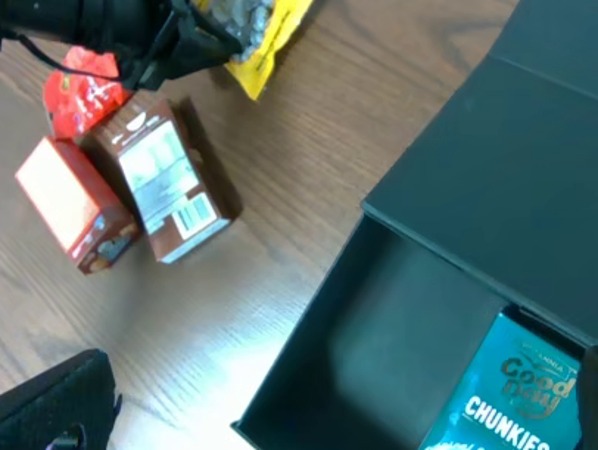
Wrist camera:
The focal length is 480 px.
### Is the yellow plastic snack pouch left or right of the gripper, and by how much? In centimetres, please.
8.1 centimetres left.

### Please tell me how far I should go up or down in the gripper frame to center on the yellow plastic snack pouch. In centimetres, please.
5.9 centimetres up.

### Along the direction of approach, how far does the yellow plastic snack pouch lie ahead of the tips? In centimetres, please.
Approx. 42.1 centimetres.

